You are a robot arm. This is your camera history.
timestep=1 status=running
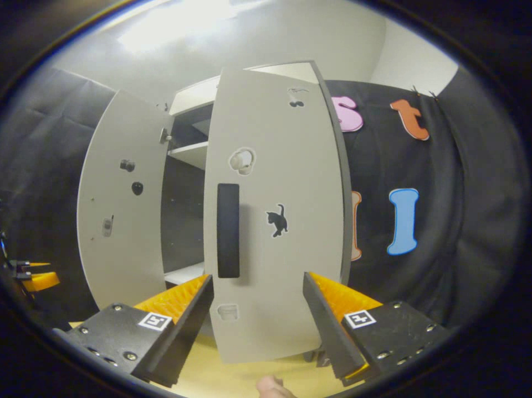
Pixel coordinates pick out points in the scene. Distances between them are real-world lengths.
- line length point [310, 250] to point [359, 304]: 222 mm
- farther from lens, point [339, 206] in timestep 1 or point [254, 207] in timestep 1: Point [339, 206] in timestep 1
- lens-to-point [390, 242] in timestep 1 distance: 590 mm
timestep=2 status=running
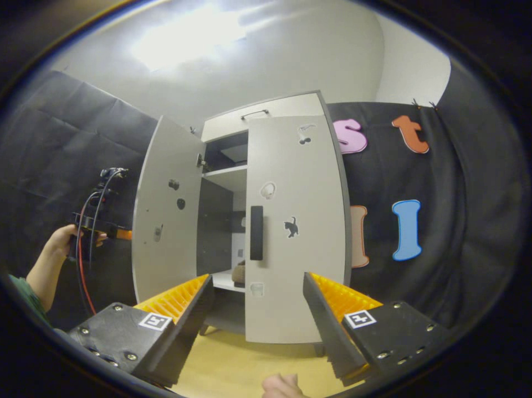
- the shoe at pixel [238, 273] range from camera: 531 mm
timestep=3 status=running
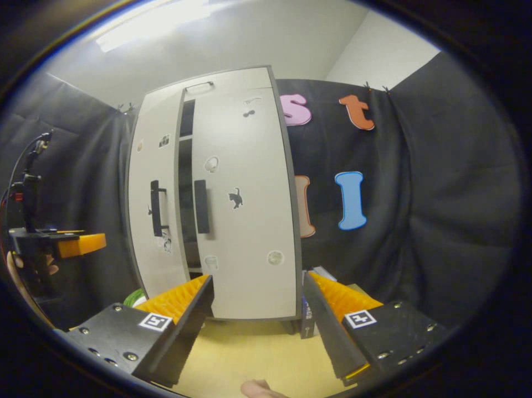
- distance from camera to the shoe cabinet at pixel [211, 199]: 465 mm
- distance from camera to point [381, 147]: 784 mm
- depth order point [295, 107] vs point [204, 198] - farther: Point [295, 107]
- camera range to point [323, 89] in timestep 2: 1522 mm
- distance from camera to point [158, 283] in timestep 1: 407 mm
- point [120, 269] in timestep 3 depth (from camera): 681 mm
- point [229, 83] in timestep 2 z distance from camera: 1385 mm
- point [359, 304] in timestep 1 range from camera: 82 mm
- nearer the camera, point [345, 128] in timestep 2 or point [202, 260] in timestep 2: Point [202, 260] in timestep 2
